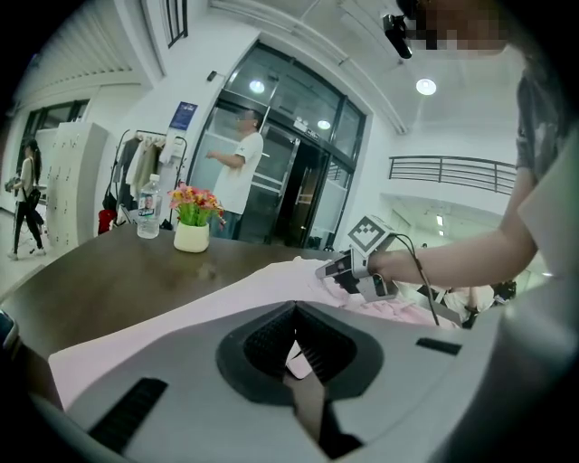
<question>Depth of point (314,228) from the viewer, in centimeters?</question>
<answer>I'd say 336cm.</answer>
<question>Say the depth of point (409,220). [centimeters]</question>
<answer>Around 532cm.</answer>
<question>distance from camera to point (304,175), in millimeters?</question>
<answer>Somewhere near 3160mm.</answer>
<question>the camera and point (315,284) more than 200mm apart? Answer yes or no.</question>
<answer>Yes.</answer>
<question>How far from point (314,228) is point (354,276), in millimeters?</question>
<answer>Roughly 3164mm in a straight line.</answer>
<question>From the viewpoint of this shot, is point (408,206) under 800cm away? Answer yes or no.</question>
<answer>Yes.</answer>
